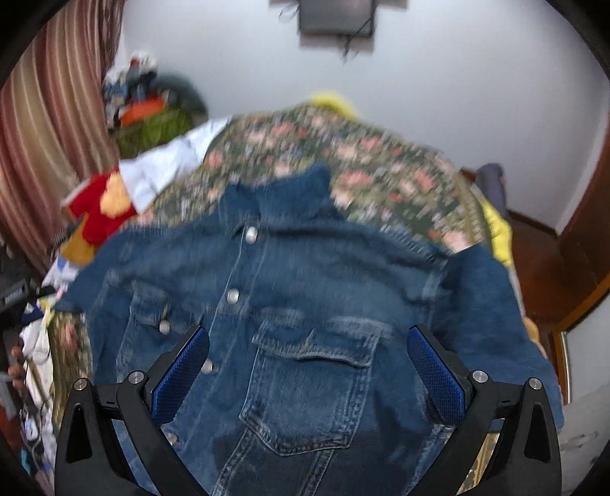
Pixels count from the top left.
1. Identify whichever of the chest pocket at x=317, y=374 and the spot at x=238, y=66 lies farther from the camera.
The spot at x=238, y=66
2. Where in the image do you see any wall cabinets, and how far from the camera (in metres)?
Wall cabinets not visible
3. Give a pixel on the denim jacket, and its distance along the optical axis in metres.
x=305, y=305, 0.27 meters
